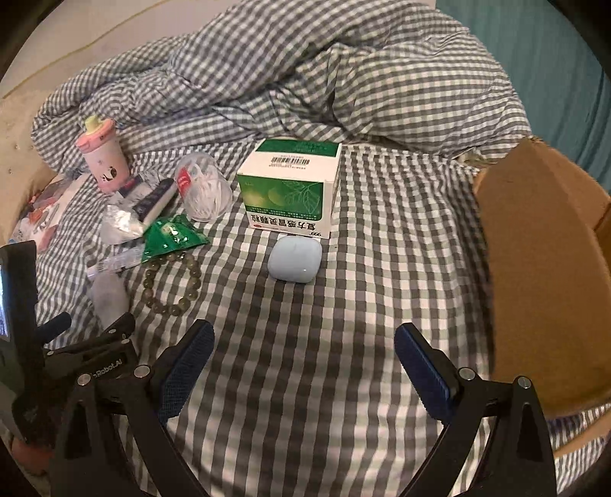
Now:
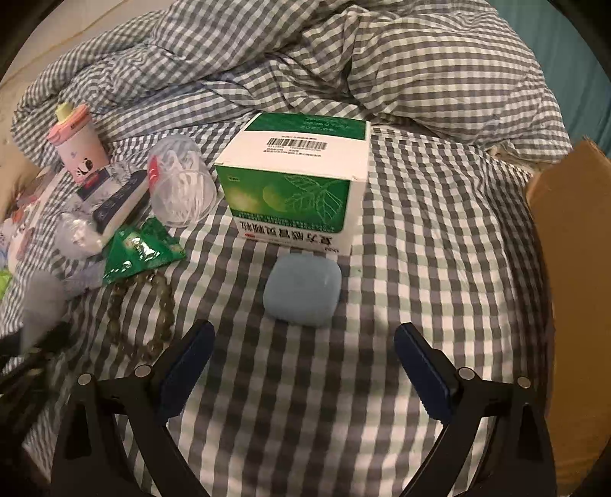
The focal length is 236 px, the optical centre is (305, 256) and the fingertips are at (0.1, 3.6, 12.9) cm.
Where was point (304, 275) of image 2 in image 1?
[296, 248]
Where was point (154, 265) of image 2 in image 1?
[185, 246]
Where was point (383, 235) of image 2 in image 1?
[354, 224]
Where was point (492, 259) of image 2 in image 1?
[444, 240]
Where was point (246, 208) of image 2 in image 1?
[257, 204]
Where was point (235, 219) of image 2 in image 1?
[247, 213]
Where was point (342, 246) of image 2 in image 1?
[323, 231]
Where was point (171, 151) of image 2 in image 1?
[195, 164]
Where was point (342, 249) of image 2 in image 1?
[323, 233]
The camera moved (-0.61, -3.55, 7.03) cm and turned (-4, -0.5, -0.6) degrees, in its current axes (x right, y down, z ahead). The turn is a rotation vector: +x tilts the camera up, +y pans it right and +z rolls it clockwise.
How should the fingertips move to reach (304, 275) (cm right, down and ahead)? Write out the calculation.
Match in image 1: (296, 248)
Lens distortion: small
With the camera's turn undone = (296, 248) rotated by (4, 0.5, 0.6) degrees = (298, 231)
Parallax in y = 231 − 275 = -44 px
Pixels from centre = 231 − 256 = -25 px
Depth = (focal length × move down − pixels from centre × move ahead) ÷ parallax = (236 × (-3.55) − (-25) × 7.03) ÷ (-44) = (-837.8 − (-175.75)) ÷ (-44) = -662.05 ÷ (-44) = 15.0 cm
Right of the camera = (x − centre x) × depth ÷ focal length = (304 − 305) × 15.0 ÷ 236 = -0.1 cm
Down from the camera = (y − centre y) × depth ÷ focal length = (275 − 256) × 15.0 ÷ 236 = 1.2 cm
Offset = (right, down, depth) − fingertips = (-0.1, 1.2, 15.0) − (0.1, 3.6, 12.9) = (-0.2, -2.4, 2.1) cm
Would closing now pinch that exact spot? no
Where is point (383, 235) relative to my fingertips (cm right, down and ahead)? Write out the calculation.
Match in image 1: (354, 224)
Lens distortion: small
With the camera's turn undone = (354, 224) rotated by (4, 0.5, 0.6) degrees = (357, 207)
Parallax in y = 207 − 235 = -28 px
Pixels from centre = 207 − 256 = -49 px
Depth = (focal length × move down − pixels from centre × move ahead) ÷ parallax = (236 × (-3.55) − (-49) × 7.03) ÷ (-28) = (-837.8 − (-344.47)) ÷ (-28) = -493.33 ÷ (-28) = 17.6 cm
Right of the camera ≈ 6.0 cm
Down from the camera ≈ -1.6 cm
Offset = (right, down, depth) − fingertips = (6.0, -1.6, 17.6) − (0.1, 3.6, 12.9) = (5.9, -5.2, 4.7) cm
Would closing now pinch that exact spot? no
